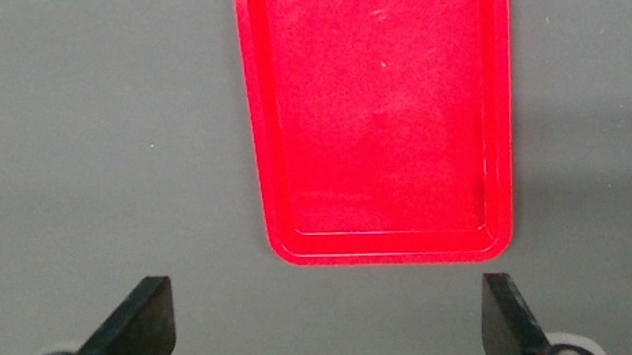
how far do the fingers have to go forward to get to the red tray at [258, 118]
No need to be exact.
around 403 millimetres

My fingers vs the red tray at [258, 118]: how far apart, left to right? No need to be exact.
left 102 millimetres

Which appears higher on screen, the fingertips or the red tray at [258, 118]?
the red tray at [258, 118]

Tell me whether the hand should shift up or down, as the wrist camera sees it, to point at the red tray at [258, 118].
up

